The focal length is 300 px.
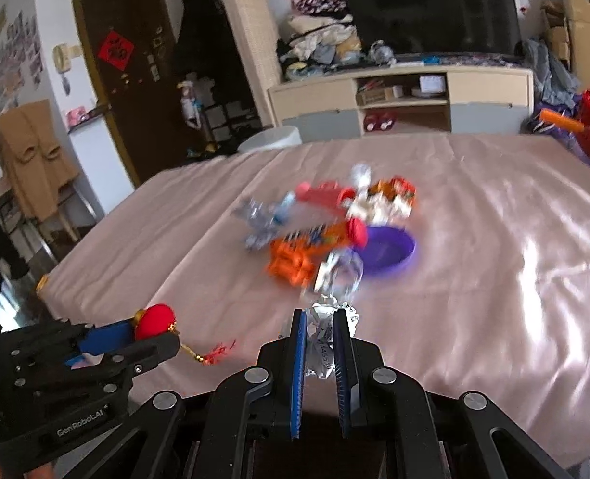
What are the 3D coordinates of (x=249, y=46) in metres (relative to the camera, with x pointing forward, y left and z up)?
(1.369, 0.267, 1.058)

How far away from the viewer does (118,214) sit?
0.63 meters

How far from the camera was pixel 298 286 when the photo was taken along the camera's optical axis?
0.908 ft

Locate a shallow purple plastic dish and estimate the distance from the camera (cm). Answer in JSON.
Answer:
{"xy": [387, 251], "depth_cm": 28.6}

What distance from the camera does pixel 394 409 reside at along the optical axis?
6.0 cm

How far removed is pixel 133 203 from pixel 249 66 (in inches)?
46.54

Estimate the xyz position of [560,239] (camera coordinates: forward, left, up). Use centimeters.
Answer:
(21.7, -27.6, 0.2)

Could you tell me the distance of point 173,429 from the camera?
56 millimetres

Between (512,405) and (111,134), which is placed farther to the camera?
(111,134)

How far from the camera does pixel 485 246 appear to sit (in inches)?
9.79

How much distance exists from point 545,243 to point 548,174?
0.599 ft

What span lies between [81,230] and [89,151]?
0.64m

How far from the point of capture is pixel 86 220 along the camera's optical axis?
5.308 ft

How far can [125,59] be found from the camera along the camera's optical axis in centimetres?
176.4

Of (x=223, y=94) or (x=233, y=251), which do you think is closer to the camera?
(x=233, y=251)

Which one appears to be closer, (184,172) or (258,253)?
(258,253)

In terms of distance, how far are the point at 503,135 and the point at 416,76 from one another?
44.46 inches

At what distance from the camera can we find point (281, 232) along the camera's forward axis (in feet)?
1.20
